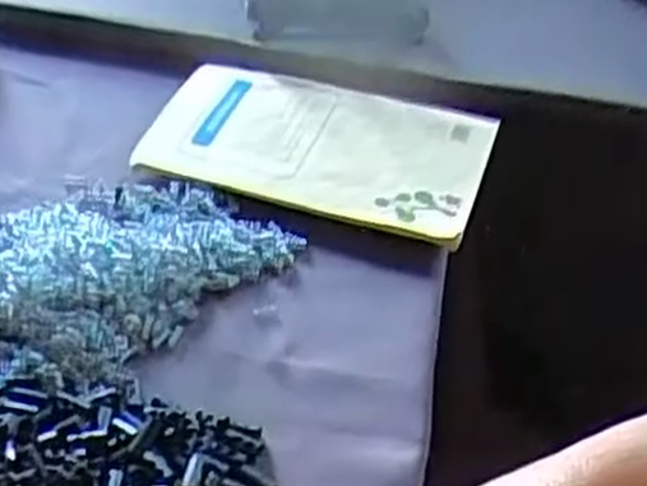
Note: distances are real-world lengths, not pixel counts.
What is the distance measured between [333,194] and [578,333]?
28.0cm

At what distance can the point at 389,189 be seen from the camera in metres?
0.601

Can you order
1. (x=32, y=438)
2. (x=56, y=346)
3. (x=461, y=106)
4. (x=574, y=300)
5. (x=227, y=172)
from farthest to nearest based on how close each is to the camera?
(x=574, y=300)
(x=461, y=106)
(x=227, y=172)
(x=56, y=346)
(x=32, y=438)

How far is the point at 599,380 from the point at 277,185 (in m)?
0.360

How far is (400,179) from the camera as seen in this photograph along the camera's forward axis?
2.007ft

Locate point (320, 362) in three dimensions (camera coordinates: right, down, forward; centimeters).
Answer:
(-0.1, 6.3, 50.7)

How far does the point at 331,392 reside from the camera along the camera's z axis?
1.616 ft

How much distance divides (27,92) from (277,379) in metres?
0.307

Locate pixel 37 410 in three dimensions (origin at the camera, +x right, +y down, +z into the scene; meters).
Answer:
(-0.135, 0.079, 0.452)

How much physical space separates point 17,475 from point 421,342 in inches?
8.86

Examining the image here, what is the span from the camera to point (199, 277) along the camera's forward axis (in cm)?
53.4

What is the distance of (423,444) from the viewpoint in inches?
18.59

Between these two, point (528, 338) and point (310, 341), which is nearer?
point (310, 341)

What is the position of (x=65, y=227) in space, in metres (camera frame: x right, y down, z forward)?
(-0.143, -0.009, 0.538)

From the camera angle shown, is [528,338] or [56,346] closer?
[56,346]

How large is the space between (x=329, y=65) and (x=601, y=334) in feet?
0.986

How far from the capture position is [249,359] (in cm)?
50.3

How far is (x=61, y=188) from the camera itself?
0.595 meters

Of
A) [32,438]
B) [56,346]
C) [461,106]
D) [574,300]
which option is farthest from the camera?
[574,300]

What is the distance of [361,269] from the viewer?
22.10 inches

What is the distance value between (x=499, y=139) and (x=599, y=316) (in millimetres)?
191

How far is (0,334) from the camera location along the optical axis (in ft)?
1.592

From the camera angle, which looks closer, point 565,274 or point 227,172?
point 227,172
